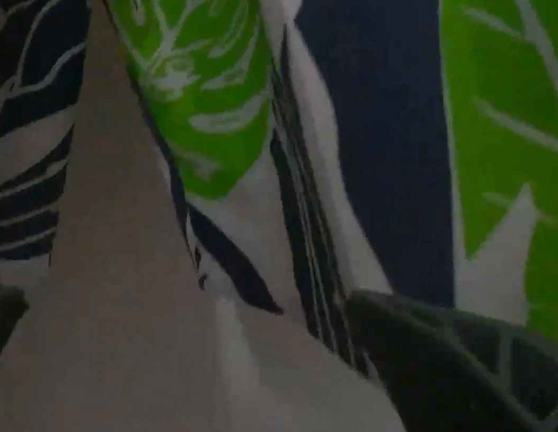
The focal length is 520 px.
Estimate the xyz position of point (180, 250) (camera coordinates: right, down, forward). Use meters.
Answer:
(-0.090, 0.034, 0.479)

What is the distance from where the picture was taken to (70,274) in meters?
0.48

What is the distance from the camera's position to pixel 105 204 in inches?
18.87

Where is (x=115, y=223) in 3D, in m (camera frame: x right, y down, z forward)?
(-0.153, 0.010, 0.479)

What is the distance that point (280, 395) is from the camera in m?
0.47

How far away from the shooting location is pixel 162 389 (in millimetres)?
474

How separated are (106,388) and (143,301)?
90mm

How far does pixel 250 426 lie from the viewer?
0.47 m

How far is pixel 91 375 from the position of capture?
1.556ft

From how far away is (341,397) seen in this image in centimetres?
47.5

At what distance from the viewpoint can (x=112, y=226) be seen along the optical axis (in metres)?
0.48

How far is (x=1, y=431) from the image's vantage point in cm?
47.2

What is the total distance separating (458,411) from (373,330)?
0.082 feet

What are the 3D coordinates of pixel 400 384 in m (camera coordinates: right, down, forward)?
(0.023, 0.032, 0.102)
